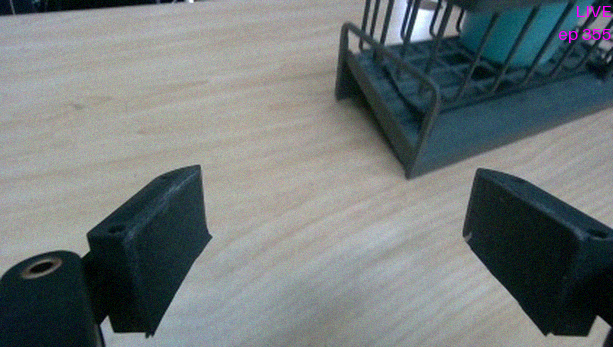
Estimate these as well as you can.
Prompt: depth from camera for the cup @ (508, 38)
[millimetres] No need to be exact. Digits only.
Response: 189

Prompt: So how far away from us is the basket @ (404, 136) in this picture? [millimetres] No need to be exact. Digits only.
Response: 186

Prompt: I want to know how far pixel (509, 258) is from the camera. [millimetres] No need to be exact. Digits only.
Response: 80

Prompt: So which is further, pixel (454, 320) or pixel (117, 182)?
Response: pixel (117, 182)

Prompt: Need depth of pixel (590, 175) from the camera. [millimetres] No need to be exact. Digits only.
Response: 201

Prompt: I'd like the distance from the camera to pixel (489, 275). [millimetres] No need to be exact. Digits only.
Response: 149

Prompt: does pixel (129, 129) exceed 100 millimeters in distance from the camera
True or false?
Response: True

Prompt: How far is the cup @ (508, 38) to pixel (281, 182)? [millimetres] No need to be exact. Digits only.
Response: 163

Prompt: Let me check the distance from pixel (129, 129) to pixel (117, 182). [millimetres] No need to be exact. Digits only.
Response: 49

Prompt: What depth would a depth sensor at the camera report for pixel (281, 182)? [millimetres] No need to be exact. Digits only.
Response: 183

